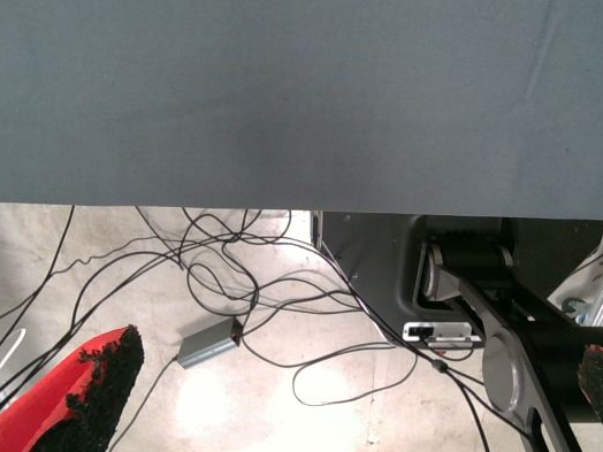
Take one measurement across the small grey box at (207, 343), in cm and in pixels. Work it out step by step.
Actual span ≈ 21.8 cm
Endpoints: (178, 356), (242, 328)
Span in the image = sqrt((242 - 178)^2 + (356 - 328)^2) = 70 px
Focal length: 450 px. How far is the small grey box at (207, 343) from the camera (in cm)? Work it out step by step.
Distance from the camera = focal length * actual span / span in the image = 450 * 21.8 / 70 = 140.1 cm
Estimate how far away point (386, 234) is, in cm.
94.4
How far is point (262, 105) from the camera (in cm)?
23.0
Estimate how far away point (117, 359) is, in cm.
8.5
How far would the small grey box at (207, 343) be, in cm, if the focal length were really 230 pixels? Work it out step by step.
Distance from the camera = focal length * actual span / span in the image = 230 * 21.8 / 70 = 71.6 cm
